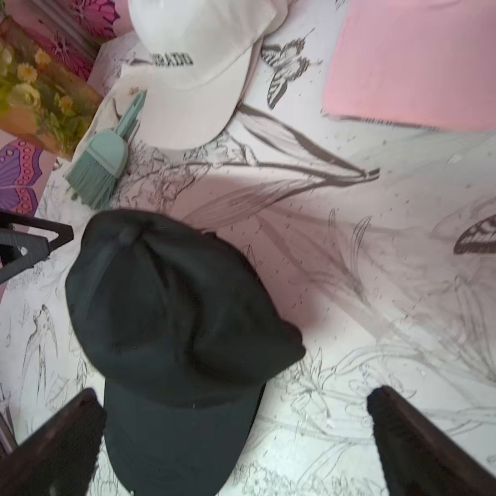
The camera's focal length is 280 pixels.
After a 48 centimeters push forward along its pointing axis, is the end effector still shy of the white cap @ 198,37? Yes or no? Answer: no
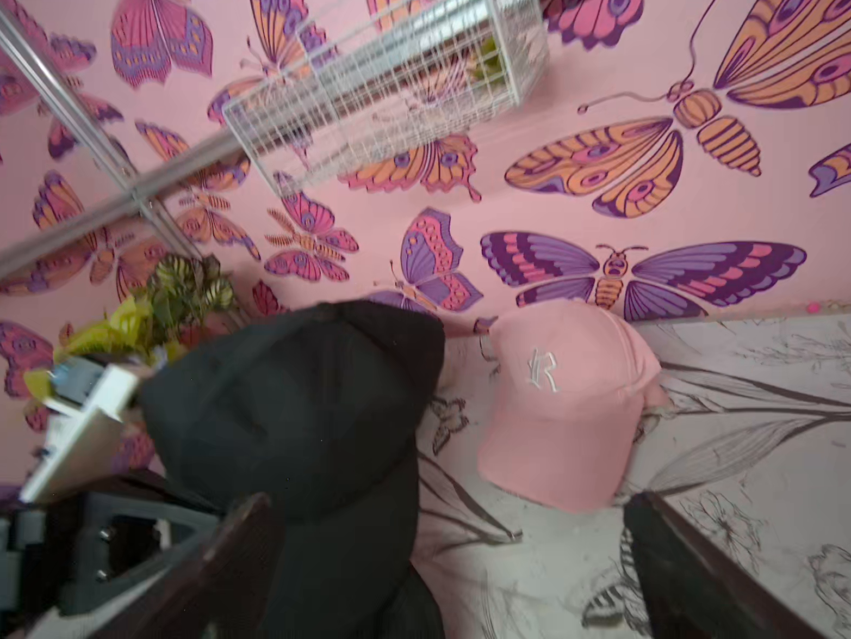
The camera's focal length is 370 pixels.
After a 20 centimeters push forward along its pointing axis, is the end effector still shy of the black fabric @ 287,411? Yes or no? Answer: no
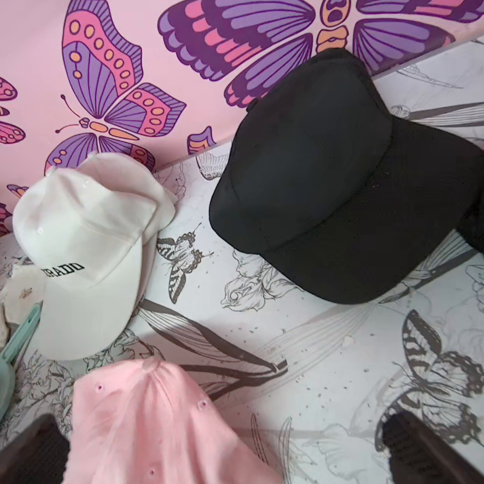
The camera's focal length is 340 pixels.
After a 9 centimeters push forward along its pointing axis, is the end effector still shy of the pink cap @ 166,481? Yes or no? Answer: no
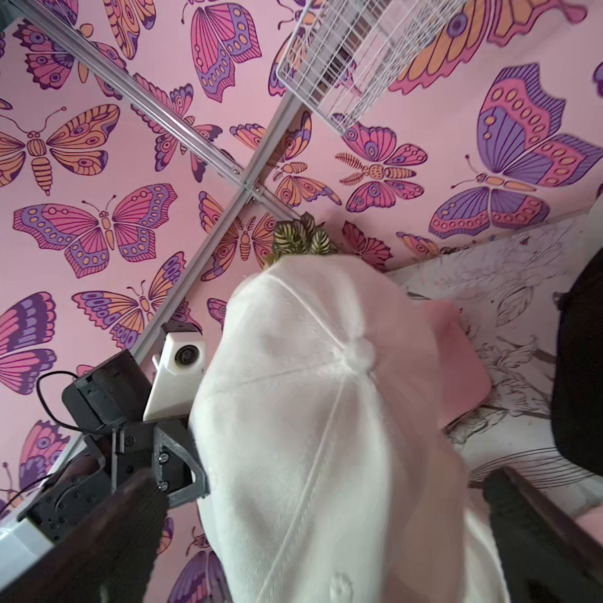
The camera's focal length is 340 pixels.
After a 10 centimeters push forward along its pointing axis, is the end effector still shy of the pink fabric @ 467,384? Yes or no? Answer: yes
